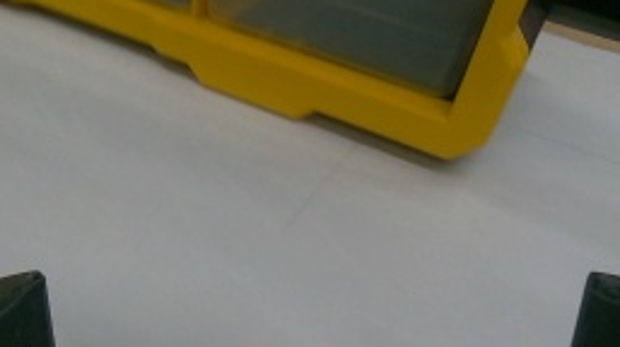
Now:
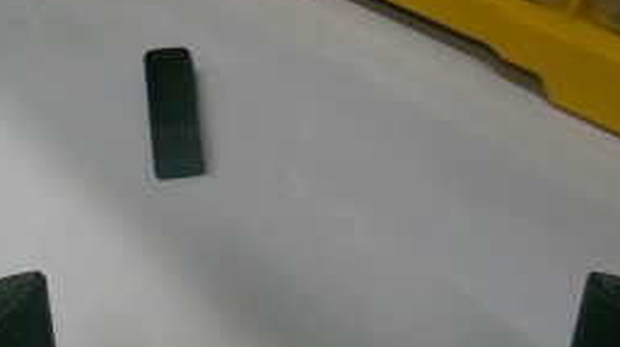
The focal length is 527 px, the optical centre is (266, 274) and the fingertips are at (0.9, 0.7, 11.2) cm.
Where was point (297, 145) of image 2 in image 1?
out of view
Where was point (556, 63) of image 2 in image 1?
[197, 54]
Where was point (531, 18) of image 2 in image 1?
[172, 21]
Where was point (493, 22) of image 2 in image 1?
[147, 26]
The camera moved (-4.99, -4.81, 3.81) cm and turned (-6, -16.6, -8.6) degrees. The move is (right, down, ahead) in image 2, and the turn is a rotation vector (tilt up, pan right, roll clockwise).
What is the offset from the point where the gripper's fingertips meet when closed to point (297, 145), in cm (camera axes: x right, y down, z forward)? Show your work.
Same point in image 1: out of view, so can't triangulate
Estimated depth ≈ 17.9 cm
Right of the camera = (x - centre x) · depth / focal length = (297 - 266) · 17.9 / 527 = 1.1 cm
Down from the camera = (y - centre y) · depth / focal length = (145 - 274) · 17.9 / 527 = -4.4 cm
From the fingertips = (right, down, depth) - fingertips = (1.1, -4.4, 17.9) - (0.9, 0.7, 11.2) = (0.2, -5.1, 6.7) cm
Between the fingers? no
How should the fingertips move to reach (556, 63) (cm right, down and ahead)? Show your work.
Same point in image 1: (197, 54)
Lens distortion: small
With the camera's turn undone = (197, 54) rotated by (6, 16.6, 8.6) degrees = (391, -14)
Shift in x = 391 - 556 = -165 px
Pixels from centre = 391 - 266 = 125 px
Depth = (focal length · move right - pixels from centre · move ahead) / shift = (527 · (-4.99) - 125 · 3.81) / (-165) = (-2629.73 - 476.25) / (-165) = -3105.98 / (-165) = 18.8 cm
Right of the camera = (x - centre x) · depth / focal length = (556 - 266) · 18.8 / 527 = 10.3 cm
Down from the camera = (y - centre y) · depth / focal length = (63 - 274) · 18.8 / 527 = -7.5 cm
From the fingertips = (right, down, depth) - fingertips = (10.3, -7.5, 18.8) - (0.9, 0.7, 11.2) = (9.4, -8.2, 7.6) cm
Between the fingers? no
